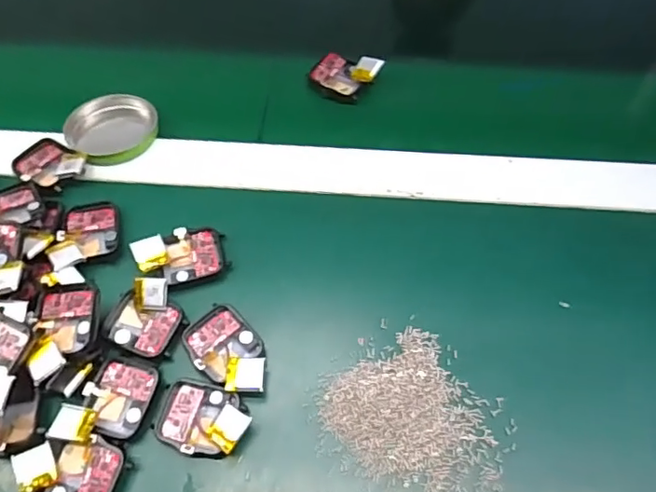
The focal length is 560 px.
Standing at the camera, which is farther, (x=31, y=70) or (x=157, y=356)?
(x=31, y=70)

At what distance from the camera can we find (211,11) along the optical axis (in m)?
1.353

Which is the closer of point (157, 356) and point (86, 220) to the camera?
point (157, 356)

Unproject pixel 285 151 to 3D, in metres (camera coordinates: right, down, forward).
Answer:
(-0.031, -0.069, 0.407)

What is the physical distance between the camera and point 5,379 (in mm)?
293

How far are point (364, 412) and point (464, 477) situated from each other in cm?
6.3

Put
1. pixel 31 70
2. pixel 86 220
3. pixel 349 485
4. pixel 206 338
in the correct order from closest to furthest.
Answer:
pixel 349 485 < pixel 206 338 < pixel 86 220 < pixel 31 70

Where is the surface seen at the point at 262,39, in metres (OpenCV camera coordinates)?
(-0.159, -0.501, 1.360)

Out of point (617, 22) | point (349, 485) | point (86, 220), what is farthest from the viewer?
point (617, 22)

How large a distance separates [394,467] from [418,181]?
0.191m

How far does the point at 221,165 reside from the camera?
409 millimetres

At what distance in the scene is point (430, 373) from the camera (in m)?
0.332

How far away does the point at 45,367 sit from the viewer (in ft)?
0.999

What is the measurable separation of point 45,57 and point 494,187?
0.405m

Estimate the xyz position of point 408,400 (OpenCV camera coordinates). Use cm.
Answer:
(4.6, 8.8, 32.1)

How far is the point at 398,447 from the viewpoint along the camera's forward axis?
0.312 metres

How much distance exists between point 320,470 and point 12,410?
18.2 cm

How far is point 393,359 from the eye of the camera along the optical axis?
33.7cm

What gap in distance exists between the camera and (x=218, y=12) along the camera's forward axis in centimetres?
134.7

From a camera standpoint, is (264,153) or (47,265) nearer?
(47,265)

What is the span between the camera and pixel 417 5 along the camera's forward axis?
1.148 metres

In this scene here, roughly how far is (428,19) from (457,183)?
87.3 centimetres

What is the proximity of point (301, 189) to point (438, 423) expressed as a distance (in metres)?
0.183
